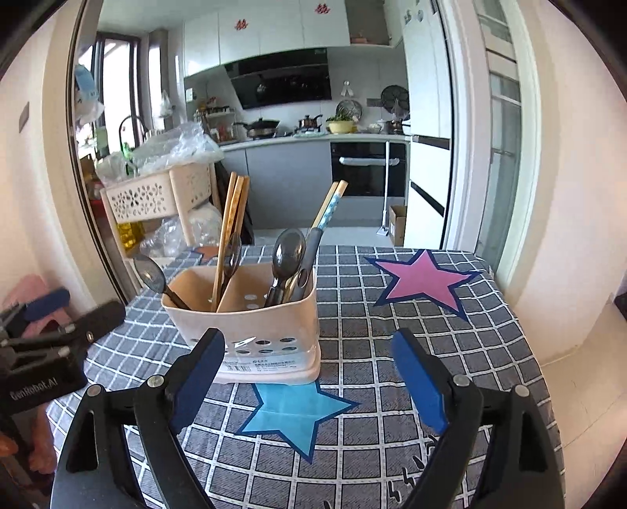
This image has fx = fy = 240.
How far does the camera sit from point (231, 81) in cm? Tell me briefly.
About 166.8 centimeters.
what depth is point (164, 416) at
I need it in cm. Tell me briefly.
Estimated at 5.4 centimeters.
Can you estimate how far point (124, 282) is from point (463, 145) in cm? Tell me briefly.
About 128.5 centimeters.
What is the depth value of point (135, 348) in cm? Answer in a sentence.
The depth is 31.8 centimeters.
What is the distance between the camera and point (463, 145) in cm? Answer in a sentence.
I'd estimate 37.7 centimeters.
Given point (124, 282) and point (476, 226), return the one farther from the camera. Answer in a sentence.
That's point (124, 282).
